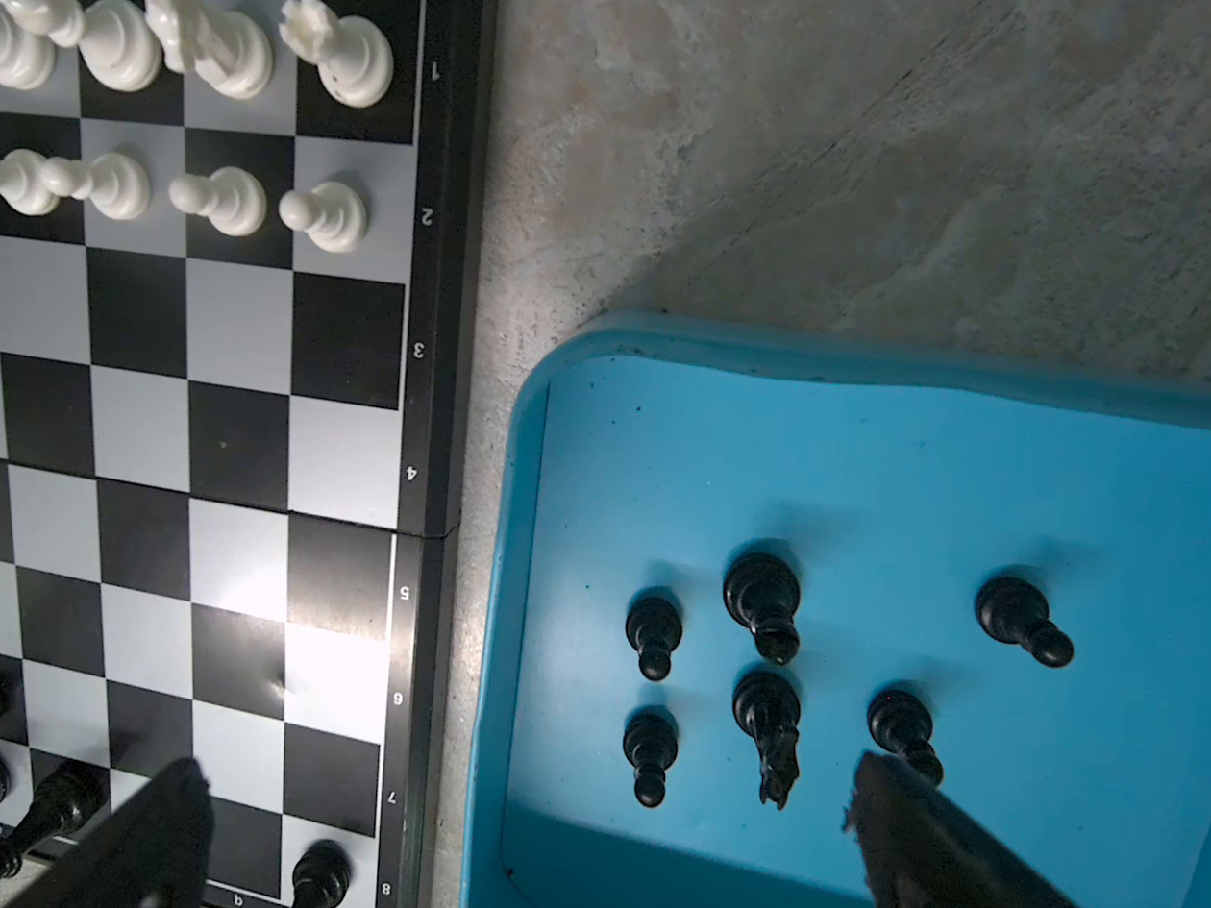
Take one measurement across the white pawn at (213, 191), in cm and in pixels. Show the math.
Physical span: about 2.1 cm
Endpoints: (183, 175), (264, 219)
Span in pixels = sqrt((264 - 183)^2 + (219 - 175)^2) = 92 px
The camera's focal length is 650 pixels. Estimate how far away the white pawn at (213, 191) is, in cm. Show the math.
Distance = focal length * physical span / span in pixels = 650 * 2.1 / 92 = 14.8 cm
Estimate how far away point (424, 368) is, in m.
0.171
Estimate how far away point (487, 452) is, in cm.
18.9
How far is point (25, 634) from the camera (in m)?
0.213
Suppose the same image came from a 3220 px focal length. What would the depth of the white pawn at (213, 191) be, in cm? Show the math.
Distance = focal length * physical span / span in pixels = 3220 * 2.1 / 92 = 73.5 cm
